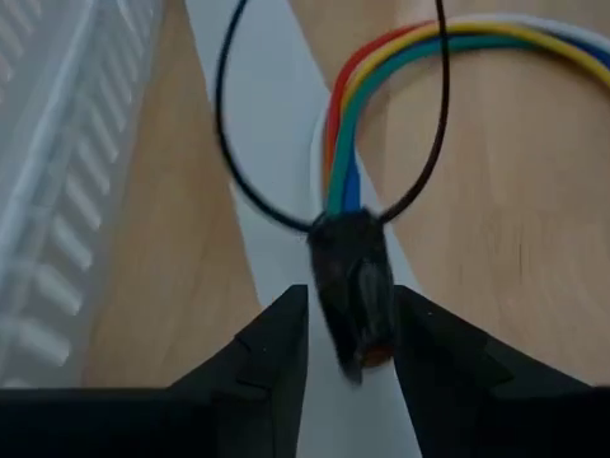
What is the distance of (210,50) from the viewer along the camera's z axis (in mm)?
200

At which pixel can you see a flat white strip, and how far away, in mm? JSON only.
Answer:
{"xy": [275, 76], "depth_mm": 191}

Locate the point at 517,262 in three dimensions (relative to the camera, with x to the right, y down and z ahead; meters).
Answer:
(0.077, 0.012, 0.146)

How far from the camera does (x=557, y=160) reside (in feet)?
0.56

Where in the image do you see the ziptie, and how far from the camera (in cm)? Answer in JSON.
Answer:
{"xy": [239, 178], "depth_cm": 16.1}

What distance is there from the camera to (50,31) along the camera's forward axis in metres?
0.20

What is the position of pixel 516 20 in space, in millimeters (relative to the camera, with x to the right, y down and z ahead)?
(106, -104, 203)

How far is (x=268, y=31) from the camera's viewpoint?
0.21 m

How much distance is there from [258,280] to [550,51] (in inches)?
7.48

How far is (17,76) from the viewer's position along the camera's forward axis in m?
0.17

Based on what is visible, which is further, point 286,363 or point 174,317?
point 174,317

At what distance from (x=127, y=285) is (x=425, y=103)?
0.14 meters

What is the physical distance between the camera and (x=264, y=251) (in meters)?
0.15

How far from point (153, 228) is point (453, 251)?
0.11m

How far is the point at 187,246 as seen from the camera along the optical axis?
0.486ft

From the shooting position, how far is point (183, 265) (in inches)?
5.68

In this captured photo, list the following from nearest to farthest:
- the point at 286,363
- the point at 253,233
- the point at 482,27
the point at 286,363 → the point at 253,233 → the point at 482,27

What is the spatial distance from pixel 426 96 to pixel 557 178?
66 mm

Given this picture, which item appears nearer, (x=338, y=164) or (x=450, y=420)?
(x=450, y=420)

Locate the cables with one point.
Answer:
[350, 286]
